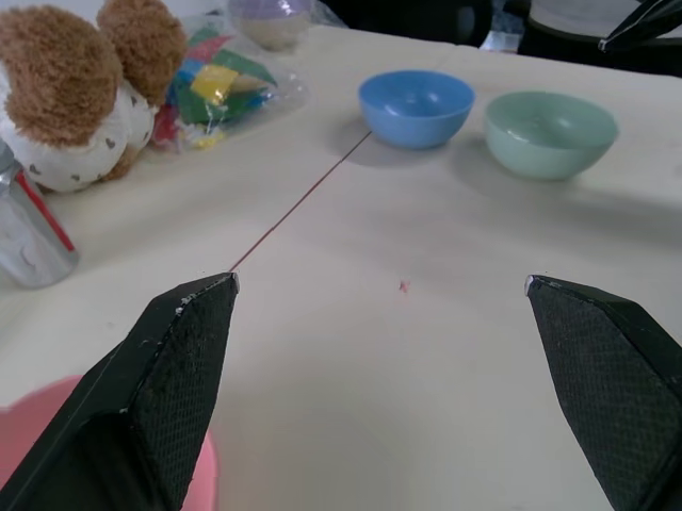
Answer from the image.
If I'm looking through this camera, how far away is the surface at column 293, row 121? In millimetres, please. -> about 491 millimetres
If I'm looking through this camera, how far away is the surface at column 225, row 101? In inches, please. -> about 18 inches
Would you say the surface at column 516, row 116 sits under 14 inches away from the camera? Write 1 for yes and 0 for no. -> 0
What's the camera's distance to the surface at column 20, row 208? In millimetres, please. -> about 276 millimetres
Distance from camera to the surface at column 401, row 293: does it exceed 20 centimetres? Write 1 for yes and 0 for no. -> 1
